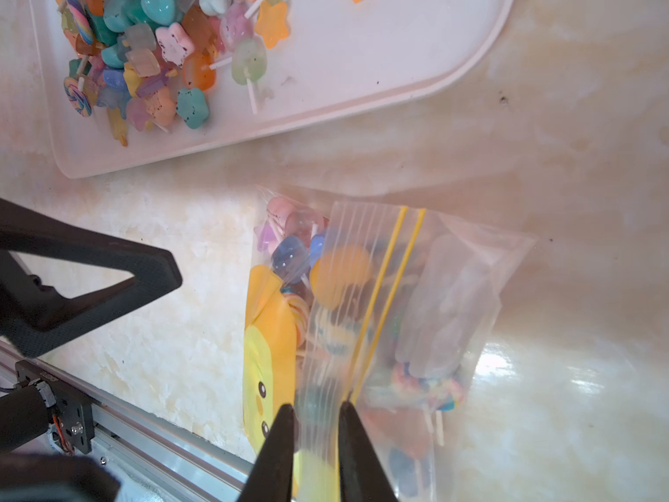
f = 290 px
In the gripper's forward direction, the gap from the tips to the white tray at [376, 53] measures 107 mm.
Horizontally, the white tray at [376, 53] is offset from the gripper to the right.
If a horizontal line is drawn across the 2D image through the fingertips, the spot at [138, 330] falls above it.
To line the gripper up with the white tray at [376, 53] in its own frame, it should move 30 mm to the right and 105 mm up.
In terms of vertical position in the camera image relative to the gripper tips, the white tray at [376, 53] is further up.
